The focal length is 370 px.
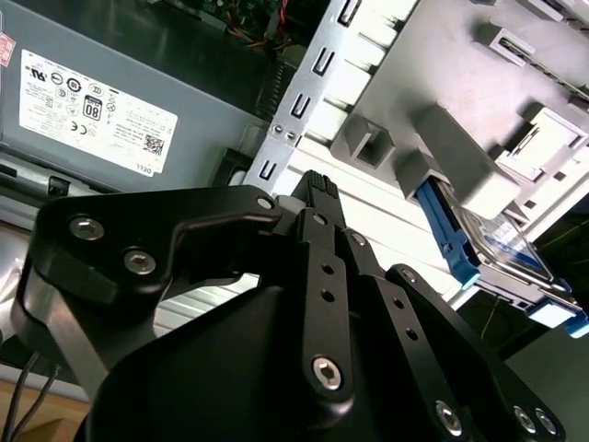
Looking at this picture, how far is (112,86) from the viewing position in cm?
18.2

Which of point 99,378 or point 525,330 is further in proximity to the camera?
point 525,330

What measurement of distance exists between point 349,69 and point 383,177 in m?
0.114

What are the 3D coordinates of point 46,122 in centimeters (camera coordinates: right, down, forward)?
(-13.3, -5.2, 19.3)

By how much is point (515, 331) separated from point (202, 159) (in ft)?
6.563

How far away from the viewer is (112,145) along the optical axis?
0.656ft

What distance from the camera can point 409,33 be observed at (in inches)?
11.83

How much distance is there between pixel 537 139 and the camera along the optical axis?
0.335 m

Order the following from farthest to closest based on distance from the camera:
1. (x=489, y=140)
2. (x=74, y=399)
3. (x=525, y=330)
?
(x=525, y=330)
(x=74, y=399)
(x=489, y=140)

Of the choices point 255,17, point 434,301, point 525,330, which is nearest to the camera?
point 434,301

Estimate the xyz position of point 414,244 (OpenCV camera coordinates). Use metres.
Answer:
(0.145, 0.030, 0.435)

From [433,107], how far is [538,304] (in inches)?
7.34

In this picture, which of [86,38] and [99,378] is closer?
[99,378]

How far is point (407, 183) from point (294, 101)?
21.7 cm

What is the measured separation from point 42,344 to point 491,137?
0.378m

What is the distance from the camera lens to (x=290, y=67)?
30.5 cm

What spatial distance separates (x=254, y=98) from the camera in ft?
0.681

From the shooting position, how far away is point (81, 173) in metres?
0.210

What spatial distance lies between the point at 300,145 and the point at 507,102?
194mm

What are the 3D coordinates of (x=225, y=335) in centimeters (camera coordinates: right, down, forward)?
(-1.3, 2.3, 7.1)

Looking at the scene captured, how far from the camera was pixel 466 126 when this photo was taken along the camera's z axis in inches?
13.47

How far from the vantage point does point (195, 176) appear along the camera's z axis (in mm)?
209

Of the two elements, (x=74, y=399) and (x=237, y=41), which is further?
(x=74, y=399)
